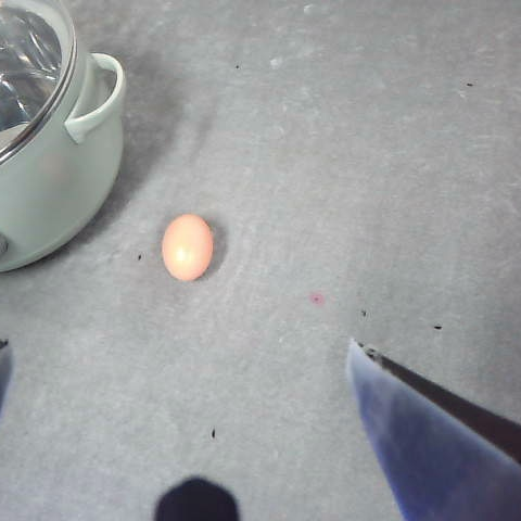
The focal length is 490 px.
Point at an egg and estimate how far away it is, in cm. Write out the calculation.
Position in the image: (188, 239)
Endpoints: (187, 214), (187, 280)
Apparent span = 280 − 214 = 66 px
True span ≈ 5.6 cm
Depth = focal length × true span ÷ apparent span = 490 × 5.6 ÷ 66 = 41.6 cm
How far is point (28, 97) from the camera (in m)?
0.460
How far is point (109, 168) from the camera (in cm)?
43.1
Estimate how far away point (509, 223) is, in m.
0.388
